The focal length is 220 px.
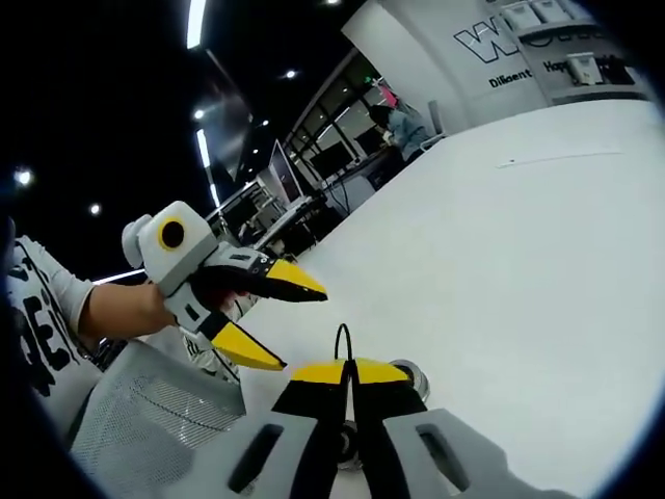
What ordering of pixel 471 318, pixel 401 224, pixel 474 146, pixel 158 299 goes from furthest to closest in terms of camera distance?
pixel 474 146 > pixel 401 224 > pixel 158 299 > pixel 471 318

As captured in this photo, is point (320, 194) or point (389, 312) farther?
point (320, 194)

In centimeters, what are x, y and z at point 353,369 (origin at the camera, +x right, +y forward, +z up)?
(0.6, 9.6, -5.5)

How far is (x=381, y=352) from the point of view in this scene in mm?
185

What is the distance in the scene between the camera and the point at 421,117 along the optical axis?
2.009 metres

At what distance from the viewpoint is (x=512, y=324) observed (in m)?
0.119

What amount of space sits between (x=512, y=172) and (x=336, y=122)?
4146 mm

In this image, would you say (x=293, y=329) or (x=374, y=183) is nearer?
(x=293, y=329)

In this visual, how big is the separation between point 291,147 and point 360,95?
6.657 feet

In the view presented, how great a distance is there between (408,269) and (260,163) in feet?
16.987

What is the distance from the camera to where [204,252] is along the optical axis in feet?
0.597

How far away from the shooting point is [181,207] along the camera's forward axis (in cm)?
15.7

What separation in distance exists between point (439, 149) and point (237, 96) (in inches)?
29.68

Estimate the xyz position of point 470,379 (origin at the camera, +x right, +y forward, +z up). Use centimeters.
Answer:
(8.6, 11.2, -8.3)

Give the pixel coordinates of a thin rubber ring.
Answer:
(343, 330)

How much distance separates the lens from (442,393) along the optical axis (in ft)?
0.385

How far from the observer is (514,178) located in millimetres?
258

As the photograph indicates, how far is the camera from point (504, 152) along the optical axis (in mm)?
354
